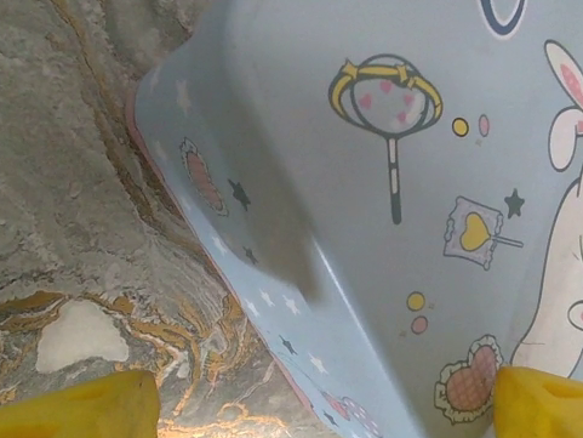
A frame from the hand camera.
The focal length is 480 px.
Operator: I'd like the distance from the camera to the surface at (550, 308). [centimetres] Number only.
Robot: 9.8
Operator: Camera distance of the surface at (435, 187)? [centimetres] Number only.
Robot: 8.0
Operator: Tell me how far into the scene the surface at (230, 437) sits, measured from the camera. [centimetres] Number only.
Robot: 14.6
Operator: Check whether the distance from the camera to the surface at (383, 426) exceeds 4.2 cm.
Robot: Yes
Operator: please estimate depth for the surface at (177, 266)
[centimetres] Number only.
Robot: 13.4
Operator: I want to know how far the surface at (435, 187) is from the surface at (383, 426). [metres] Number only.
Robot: 0.050
